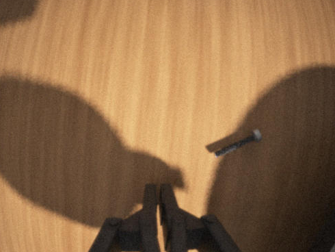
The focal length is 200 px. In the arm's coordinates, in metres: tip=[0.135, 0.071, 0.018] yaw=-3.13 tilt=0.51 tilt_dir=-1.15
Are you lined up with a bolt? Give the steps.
Bolt: at (240, 143)
Spot straight below the gripper: (158, 193)
Gap right in the picture ≈ 0.047 m
Gap up in the picture ≈ 0.031 m
Picture right, in the arm's axes = (cos(yaw), sin(yaw)) = (cos(-3.13), sin(-3.13)) = (-1.000, -0.012)
Picture up, in the arm's axes = (-sin(yaw), cos(yaw)) = (0.012, -1.000)
Move = gap right × picture right + gap up × picture up = 0.047 × (-1.000, -0.012) + 0.031 × (0.012, -1.000) = (-0.047, -0.032) m
New position = tip + move = (0.135, 0.071) + (-0.047, -0.032) = (0.088, 0.039) m
Length of the move = √((-0.047)² + (-0.032)²) = 0.057 m
Lined up (within 0.02 m)? 0.057 ≥ 0.02, so no
